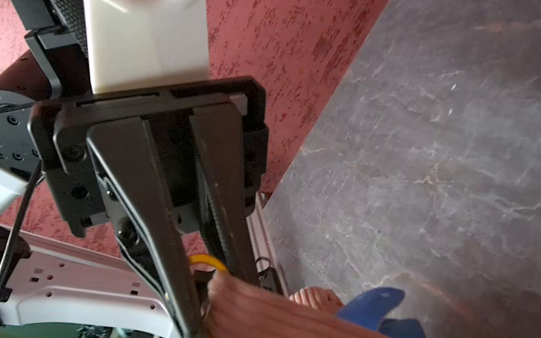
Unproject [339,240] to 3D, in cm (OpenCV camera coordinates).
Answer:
(9.2, 9.0, 43.1)

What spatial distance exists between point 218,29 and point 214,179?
0.509m

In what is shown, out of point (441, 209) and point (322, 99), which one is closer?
point (441, 209)

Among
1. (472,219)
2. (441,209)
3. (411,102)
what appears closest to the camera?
(472,219)

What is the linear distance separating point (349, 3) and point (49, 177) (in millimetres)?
590

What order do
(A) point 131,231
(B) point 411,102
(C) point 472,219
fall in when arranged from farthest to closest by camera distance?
(B) point 411,102 > (C) point 472,219 > (A) point 131,231

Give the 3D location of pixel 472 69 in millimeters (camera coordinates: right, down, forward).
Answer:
(213, -98, 352)

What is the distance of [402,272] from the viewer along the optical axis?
33.2cm

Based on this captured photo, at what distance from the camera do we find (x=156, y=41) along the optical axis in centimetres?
12.7

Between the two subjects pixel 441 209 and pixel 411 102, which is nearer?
pixel 441 209

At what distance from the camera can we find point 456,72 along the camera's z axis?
14.47 inches

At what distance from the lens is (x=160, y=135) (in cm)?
13.3

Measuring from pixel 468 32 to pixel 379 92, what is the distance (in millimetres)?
125

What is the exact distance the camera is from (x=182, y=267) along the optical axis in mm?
98

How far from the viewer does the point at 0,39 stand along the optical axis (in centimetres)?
50.4

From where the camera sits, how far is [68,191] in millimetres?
134

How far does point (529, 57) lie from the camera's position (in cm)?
30.2

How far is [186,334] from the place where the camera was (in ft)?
0.299

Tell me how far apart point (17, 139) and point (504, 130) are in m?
0.384

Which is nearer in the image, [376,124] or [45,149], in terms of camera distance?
[45,149]

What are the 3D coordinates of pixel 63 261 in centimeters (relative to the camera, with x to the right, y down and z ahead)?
(-24.2, 10.1, 36.9)

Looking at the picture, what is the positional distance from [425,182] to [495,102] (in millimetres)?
94

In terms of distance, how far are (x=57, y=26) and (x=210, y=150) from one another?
13.5cm
